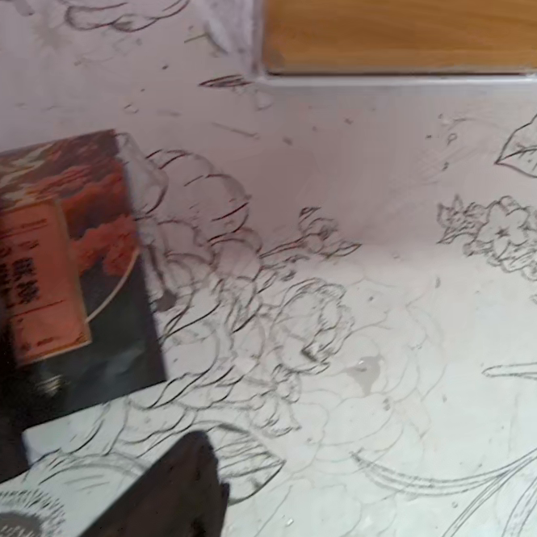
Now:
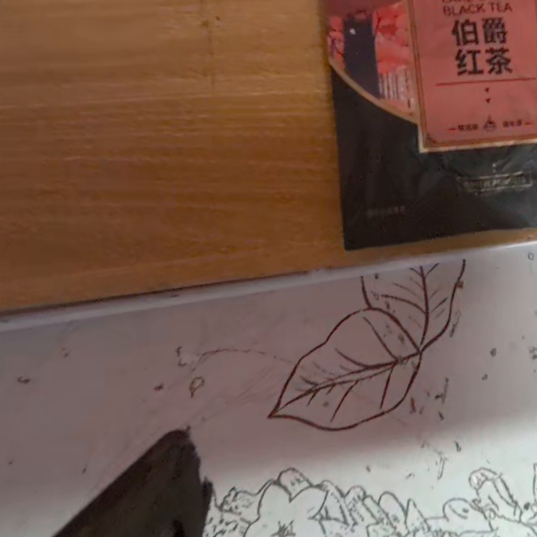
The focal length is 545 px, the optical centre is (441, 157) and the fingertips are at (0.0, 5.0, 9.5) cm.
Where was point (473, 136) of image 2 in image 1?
out of view
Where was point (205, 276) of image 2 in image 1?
[470, 64]
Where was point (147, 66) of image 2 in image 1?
out of view
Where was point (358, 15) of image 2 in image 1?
out of view
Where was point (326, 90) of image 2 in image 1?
out of view
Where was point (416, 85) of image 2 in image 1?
out of view
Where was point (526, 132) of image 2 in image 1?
out of view
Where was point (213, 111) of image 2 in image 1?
out of view
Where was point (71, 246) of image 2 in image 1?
[396, 33]
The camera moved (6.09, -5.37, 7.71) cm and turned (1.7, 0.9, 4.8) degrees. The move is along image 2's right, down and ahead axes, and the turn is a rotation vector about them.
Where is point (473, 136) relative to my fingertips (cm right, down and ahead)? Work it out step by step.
In image 1: out of view, so can't triangulate
Estimated depth: about 13.3 cm
Right of the camera = (x - centre x) * depth / focal length = (473 - 441) * 13.3 / 545 = 0.8 cm
Down from the camera = (y - centre y) * depth / focal length = (136 - 157) * 13.3 / 545 = -0.5 cm
From the fingertips = (right, down, depth) - fingertips = (0.8, -0.5, 13.3) - (0.0, 5.0, 9.5) = (0.8, -5.5, 3.8) cm
Between the fingers? no
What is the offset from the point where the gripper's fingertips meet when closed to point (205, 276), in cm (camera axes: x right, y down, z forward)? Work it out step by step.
In image 1: (470, 64)
Lens distortion: small
Without the rotation = (470, 64) rotated by (-1.7, -0.9, -4.8) degrees = (454, 79)
Shift in x = 454 - 205 = 249 px
Pixels from centre = 454 - 441 = 13 px
Depth = (focal length * move right - pixels from centre * move ahead) / shift = (545 * 6.09 - 13 * 7.71) / 249 = (3319.05 - 100.23) / 249 = 3218.82 / 249 = 12.9 cm
Right of the camera: about -5.6 cm
Down from the camera: about 2.6 cm
From the fingertips = (right, down, depth) - fingertips = (-5.6, 2.6, 12.9) - (0.0, 5.0, 9.5) = (-5.6, -2.4, 3.4) cm
Between the fingers? no
